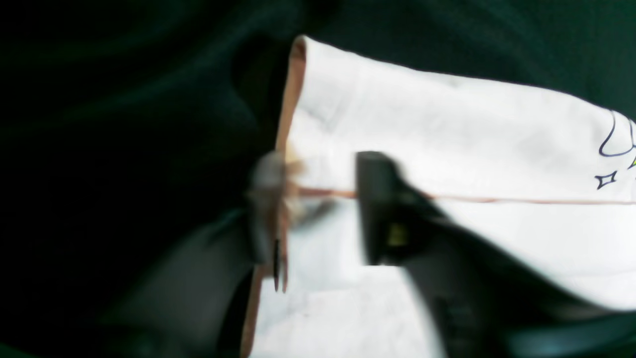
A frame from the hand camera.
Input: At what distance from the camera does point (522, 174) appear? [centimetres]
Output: The camera is 17 cm from point (522, 174).
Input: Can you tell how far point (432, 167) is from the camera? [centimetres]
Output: 15 cm or so.
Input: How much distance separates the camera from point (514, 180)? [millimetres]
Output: That's 171 mm.
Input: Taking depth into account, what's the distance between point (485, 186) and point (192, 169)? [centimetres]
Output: Looks like 17 cm.
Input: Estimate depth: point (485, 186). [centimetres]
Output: The depth is 17 cm.
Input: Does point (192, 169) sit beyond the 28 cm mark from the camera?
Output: no
